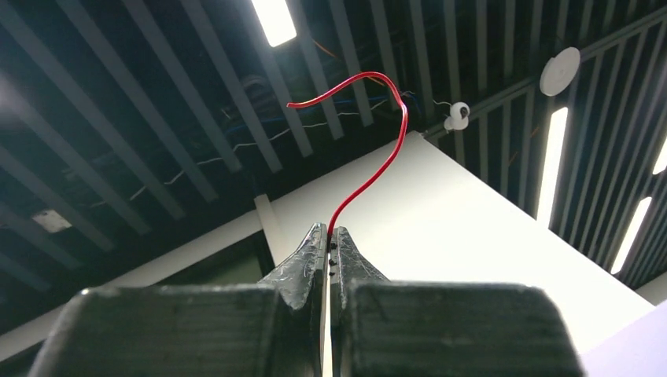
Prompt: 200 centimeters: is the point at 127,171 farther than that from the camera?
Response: No

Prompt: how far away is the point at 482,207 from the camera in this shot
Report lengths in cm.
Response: Approximately 99.3 centimeters.

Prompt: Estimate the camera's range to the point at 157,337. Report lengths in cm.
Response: Roughly 3.2 centimeters from the viewpoint.

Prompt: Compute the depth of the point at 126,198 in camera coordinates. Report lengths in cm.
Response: 92.0 centimeters.

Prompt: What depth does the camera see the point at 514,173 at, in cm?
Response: 128.9 centimeters.

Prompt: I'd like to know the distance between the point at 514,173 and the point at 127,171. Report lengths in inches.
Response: About 50.9 inches.

